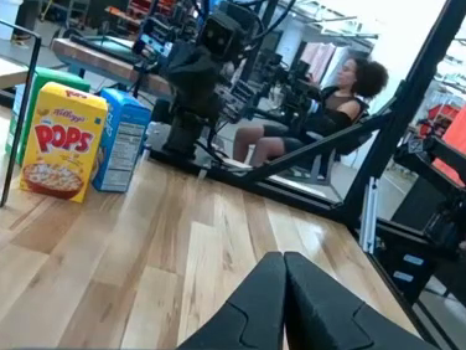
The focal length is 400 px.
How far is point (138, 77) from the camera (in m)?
1.651
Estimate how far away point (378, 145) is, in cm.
76.3
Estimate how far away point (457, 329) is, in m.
2.750
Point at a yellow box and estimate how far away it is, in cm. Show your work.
Pixel: (62, 148)
Opposite edges: (52, 195), (76, 89)
Size in the image = √((76 − 52)² + (195 − 89)²) = 109 px
Actual size ≈ 12.6 cm
Depth = focal length × actual size / size in the image = 400 × 12.6 / 109 = 46.2 cm
